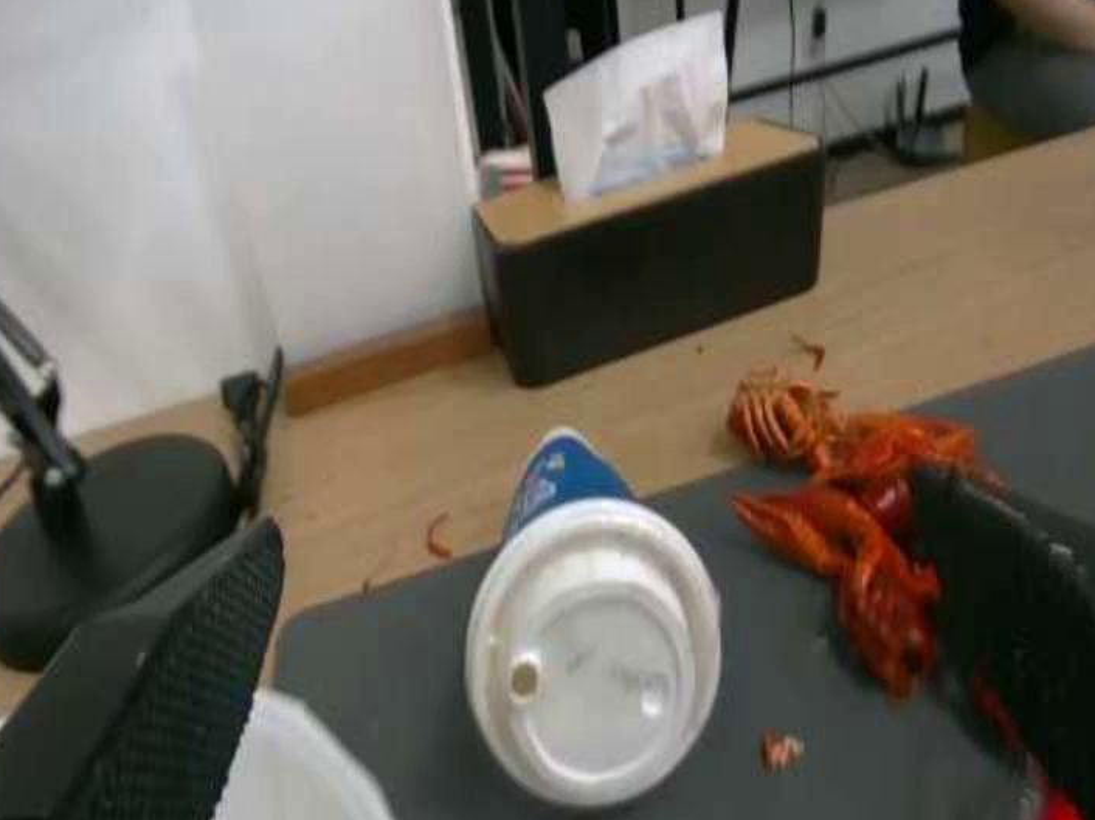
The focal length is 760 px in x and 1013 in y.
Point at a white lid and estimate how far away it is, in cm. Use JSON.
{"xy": [591, 645], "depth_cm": 26.3}
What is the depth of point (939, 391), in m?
0.460
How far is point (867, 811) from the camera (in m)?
0.269
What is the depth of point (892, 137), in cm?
255.1
